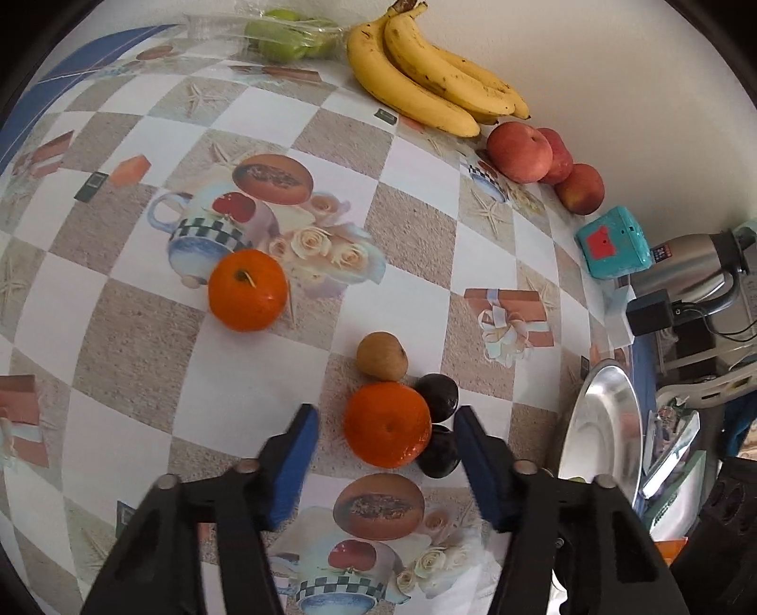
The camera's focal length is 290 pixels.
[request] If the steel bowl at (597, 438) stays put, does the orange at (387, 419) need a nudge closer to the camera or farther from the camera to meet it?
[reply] Farther
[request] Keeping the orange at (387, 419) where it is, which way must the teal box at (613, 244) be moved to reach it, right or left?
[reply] Left
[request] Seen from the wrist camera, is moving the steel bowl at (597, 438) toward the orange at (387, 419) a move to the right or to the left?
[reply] Left
